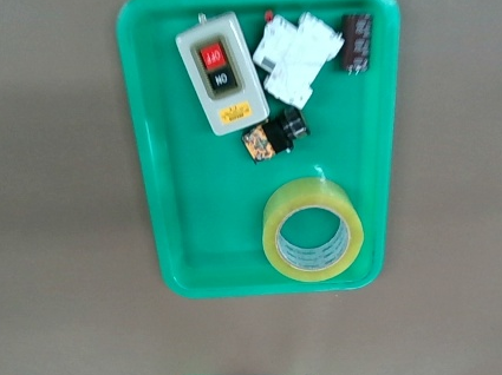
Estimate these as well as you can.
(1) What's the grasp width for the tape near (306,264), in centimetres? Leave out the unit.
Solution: 10.7
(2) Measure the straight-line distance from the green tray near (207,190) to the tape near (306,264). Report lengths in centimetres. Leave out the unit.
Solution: 14.3
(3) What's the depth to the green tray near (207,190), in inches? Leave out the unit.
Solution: 20.6
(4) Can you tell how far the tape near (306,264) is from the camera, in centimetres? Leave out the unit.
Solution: 53.4
